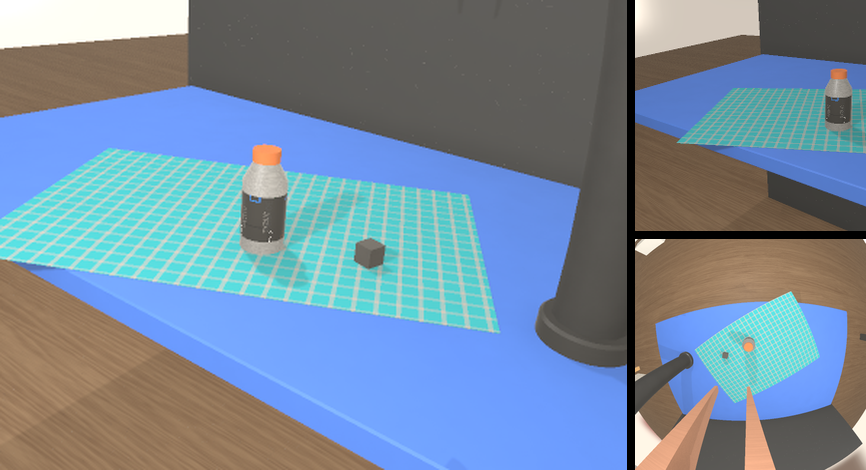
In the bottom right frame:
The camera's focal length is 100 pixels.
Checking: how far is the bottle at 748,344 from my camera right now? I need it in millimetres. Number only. 339
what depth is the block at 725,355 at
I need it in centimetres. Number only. 44.2
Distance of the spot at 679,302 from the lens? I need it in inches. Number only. 38.6
